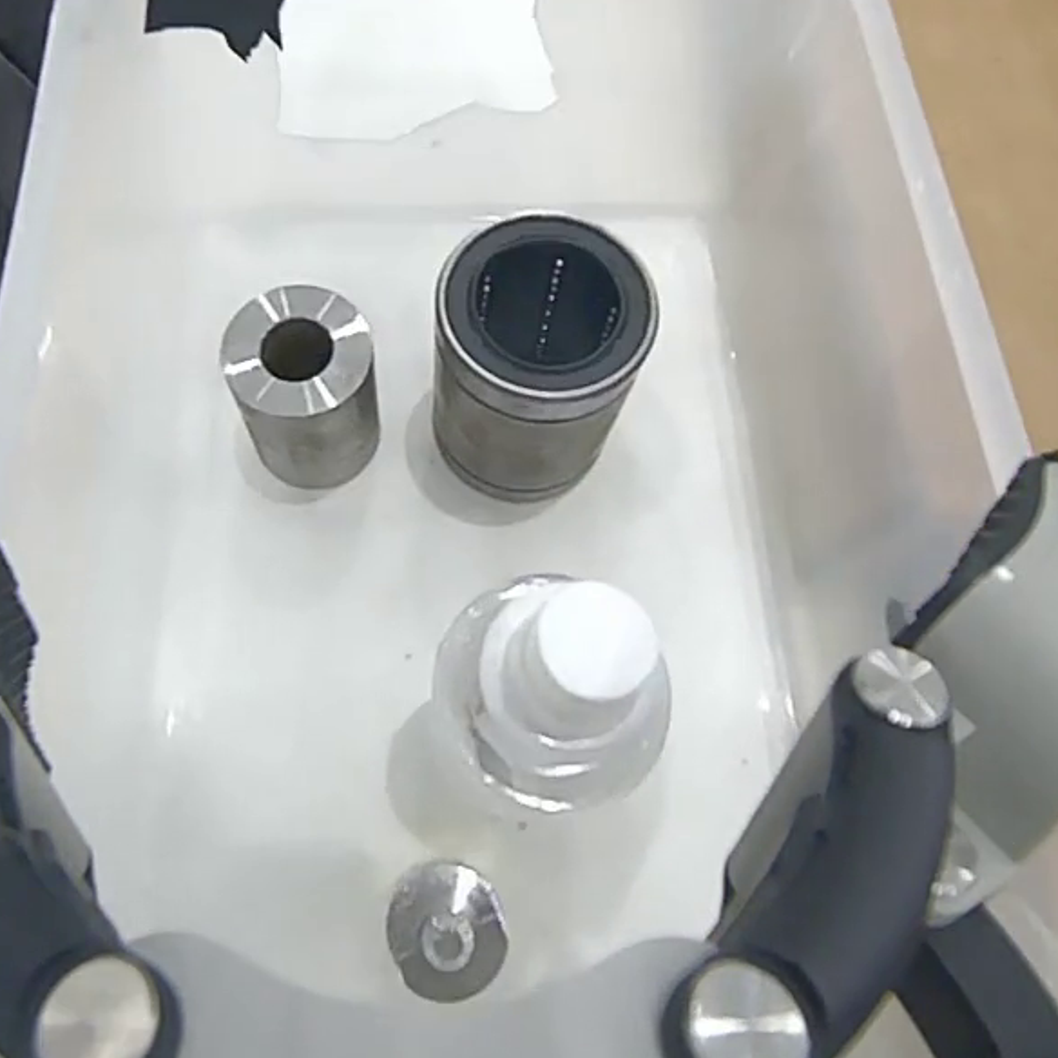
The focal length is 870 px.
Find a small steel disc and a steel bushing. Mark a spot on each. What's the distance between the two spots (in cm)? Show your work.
Small steel disc: at (448, 921), depth: about 16.6 cm
Steel bushing: at (303, 386), depth: about 21.4 cm
Offset in the image plane: about 11.2 cm
Depth offset = 21.4 - 16.6 = 4.8 cm
Total distance = sqrt(offset in the image plane^2 + depth offset^2) = sqrt(11.2^2 + 4.8^2) = 12.2 cm
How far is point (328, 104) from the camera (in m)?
0.25
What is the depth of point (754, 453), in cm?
26.2
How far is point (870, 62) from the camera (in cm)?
20.0
